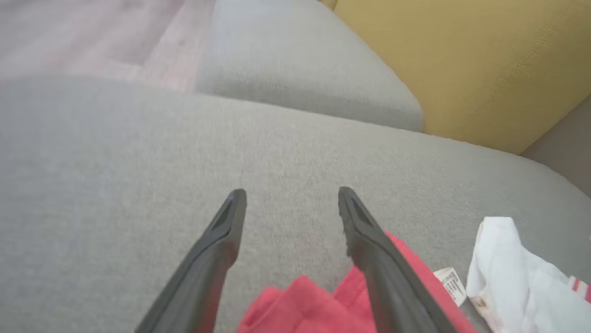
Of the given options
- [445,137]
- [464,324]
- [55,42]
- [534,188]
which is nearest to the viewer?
[464,324]

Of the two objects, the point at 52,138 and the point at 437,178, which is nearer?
the point at 52,138

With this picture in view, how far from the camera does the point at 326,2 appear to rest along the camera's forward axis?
141.0cm

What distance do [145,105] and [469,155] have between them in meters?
0.47

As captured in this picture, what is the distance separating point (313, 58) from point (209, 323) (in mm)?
573

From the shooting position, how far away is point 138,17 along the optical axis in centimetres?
130.8

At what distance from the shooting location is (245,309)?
5.45 inches

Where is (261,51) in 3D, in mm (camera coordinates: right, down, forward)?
(-72, -242, 506)

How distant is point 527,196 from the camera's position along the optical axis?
1.144 feet

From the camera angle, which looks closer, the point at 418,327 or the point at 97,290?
the point at 418,327

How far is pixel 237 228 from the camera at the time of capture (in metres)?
0.09

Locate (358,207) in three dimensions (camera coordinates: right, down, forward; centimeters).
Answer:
(2.4, 1.6, 9.2)

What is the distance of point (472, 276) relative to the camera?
19.8 cm

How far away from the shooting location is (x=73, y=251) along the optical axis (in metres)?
0.13

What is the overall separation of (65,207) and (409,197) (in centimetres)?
29.7

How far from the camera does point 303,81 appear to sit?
49.7cm

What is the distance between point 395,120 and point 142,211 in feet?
1.85

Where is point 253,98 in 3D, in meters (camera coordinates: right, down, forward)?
(-0.081, -0.132, 0.466)

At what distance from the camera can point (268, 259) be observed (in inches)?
6.45

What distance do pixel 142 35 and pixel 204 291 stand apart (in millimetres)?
1502

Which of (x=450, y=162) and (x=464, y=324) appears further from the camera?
(x=450, y=162)

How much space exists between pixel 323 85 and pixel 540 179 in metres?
0.45

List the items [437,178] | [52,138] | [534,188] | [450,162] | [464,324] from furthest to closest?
[534,188]
[450,162]
[437,178]
[52,138]
[464,324]
